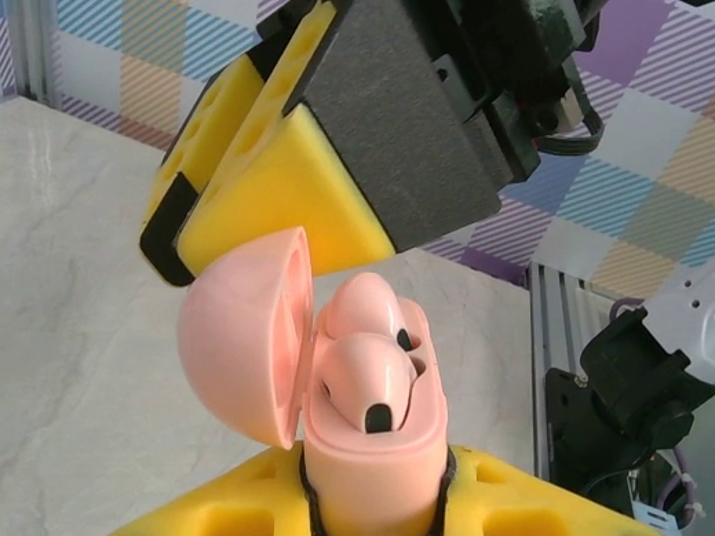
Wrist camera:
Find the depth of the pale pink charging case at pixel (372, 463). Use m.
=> Approximately 0.066 metres.
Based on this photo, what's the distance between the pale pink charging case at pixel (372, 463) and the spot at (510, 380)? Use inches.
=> Looks like 19.9 inches.
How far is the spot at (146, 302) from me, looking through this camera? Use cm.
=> That's 49.2 centimetres.
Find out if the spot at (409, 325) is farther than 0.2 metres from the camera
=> No
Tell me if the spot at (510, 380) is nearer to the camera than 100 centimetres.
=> Yes
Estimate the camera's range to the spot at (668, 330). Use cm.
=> I'd estimate 38.1 centimetres.
